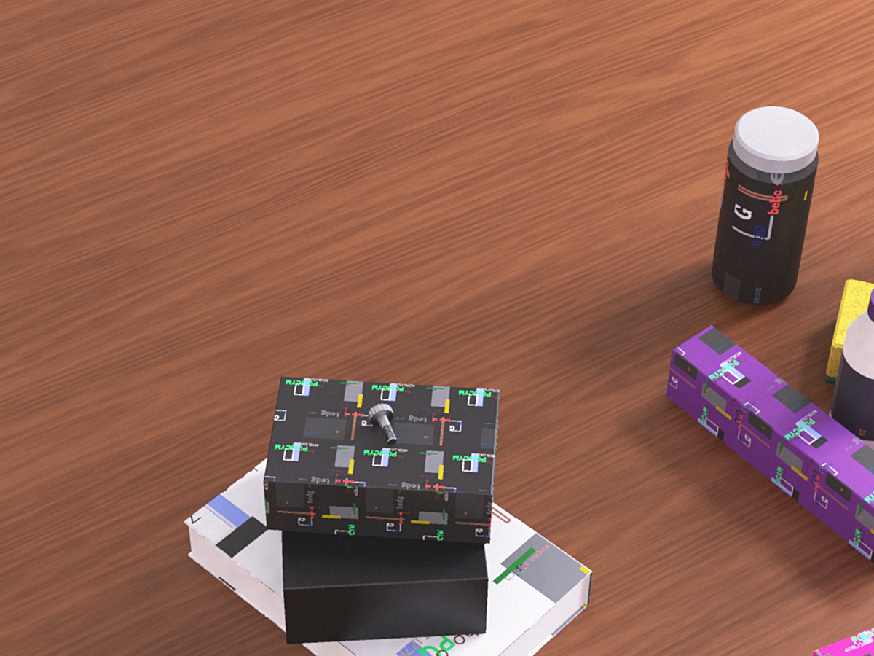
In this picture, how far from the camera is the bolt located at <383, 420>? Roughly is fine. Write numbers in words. four feet
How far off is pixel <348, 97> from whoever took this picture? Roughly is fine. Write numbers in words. five feet
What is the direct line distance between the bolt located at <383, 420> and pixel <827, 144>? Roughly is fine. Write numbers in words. two feet
